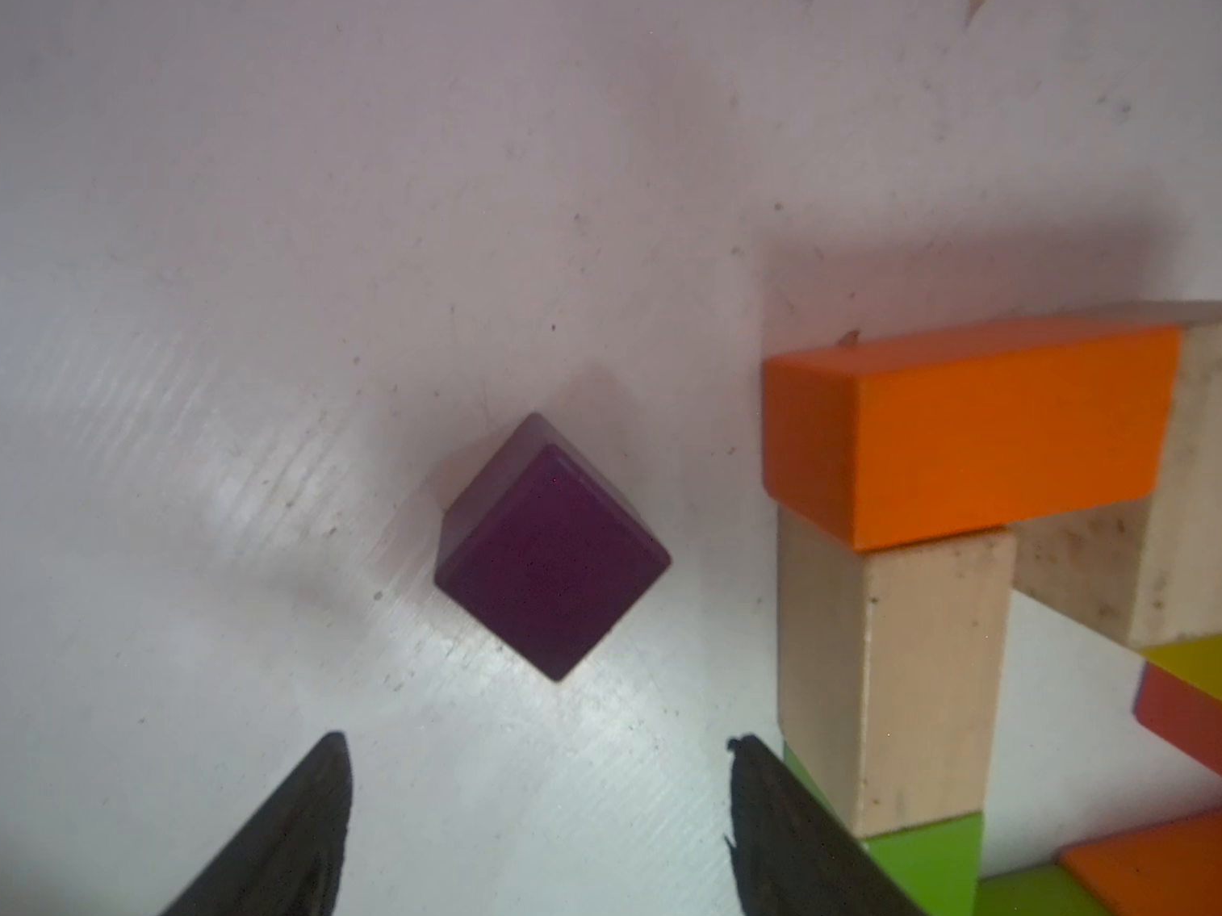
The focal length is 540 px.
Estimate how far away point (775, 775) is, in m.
0.081
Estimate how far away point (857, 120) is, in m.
0.104
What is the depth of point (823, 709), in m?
0.115
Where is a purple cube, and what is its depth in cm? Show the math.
Position in the image: (549, 552)
Opposite edges: (478, 620), (606, 482)
Span in pixels = √((606 − 478)² + (620 − 482)²) = 188 px
True span ≈ 3.0 cm
Depth = focal length × true span / span in pixels = 540 × 3.0 / 188 = 8.6 cm
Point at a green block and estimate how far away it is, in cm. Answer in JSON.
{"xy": [1039, 912], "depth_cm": 15.0}
